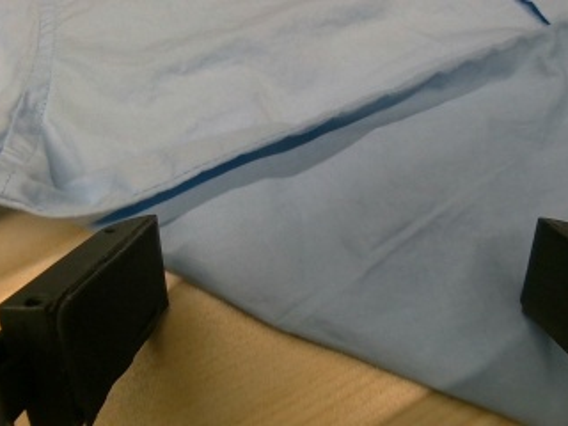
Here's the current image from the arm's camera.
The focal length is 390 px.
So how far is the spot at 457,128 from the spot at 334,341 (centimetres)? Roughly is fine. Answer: 7 cm
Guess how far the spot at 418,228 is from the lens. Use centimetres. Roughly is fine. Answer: 9 cm
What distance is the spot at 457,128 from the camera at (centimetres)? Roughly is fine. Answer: 11 cm
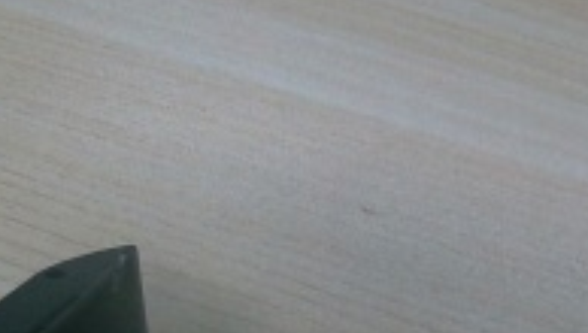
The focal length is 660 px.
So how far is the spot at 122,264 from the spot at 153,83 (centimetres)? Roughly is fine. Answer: 6 cm
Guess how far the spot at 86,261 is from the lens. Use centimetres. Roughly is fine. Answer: 8 cm
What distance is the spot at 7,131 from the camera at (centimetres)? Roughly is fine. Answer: 13 cm
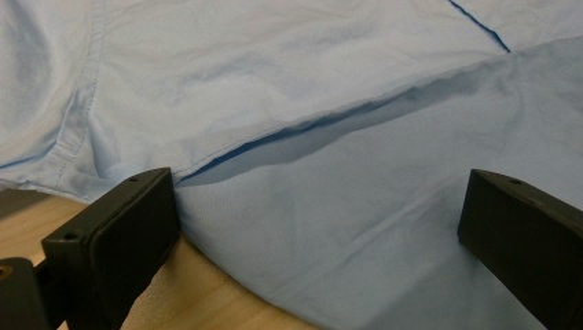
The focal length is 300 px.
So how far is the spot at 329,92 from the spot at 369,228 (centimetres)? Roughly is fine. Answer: 6 cm
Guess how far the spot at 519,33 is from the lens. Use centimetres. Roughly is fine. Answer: 14 cm
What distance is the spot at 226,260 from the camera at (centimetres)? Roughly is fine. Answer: 8 cm
